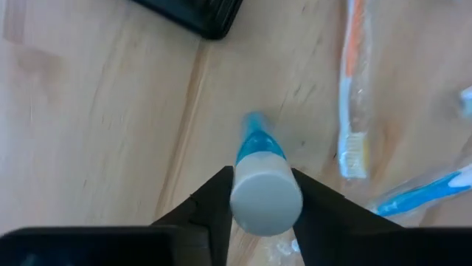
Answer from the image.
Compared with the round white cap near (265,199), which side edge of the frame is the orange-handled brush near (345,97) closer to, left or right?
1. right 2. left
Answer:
1
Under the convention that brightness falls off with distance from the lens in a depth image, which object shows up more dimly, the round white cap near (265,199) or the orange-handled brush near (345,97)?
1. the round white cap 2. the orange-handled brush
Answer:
2
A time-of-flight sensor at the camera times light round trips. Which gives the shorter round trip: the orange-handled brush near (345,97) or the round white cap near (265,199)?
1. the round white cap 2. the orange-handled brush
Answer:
1
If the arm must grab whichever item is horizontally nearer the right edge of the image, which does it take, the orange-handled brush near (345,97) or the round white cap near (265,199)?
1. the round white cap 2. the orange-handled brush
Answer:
2
